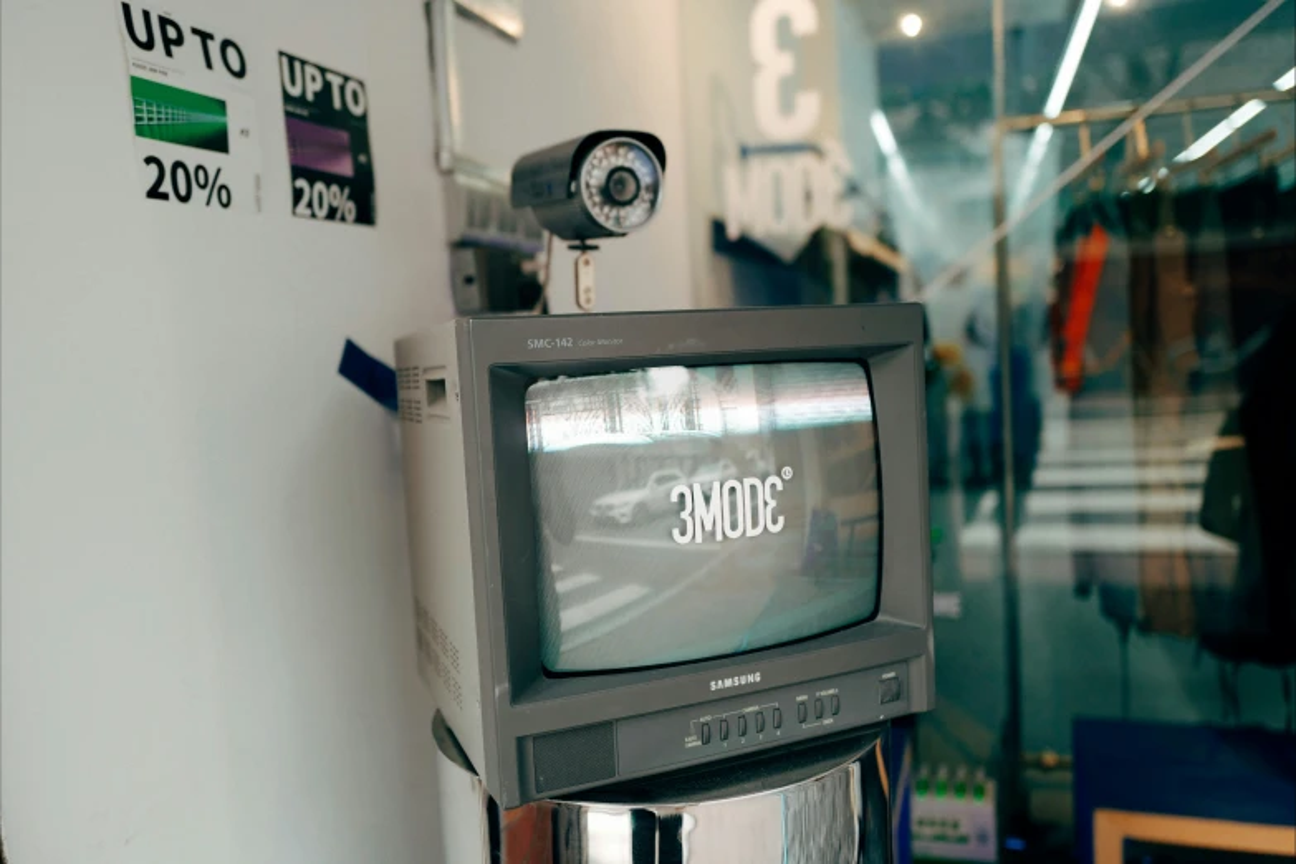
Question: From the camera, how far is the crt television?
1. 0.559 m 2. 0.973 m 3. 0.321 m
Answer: 2. 0.973 m

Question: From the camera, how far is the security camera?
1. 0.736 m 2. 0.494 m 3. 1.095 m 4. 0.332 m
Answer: 3. 1.095 m

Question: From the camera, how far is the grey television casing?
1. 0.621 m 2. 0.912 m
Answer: 2. 0.912 m

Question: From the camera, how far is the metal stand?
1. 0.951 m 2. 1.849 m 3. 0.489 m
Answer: 1. 0.951 m

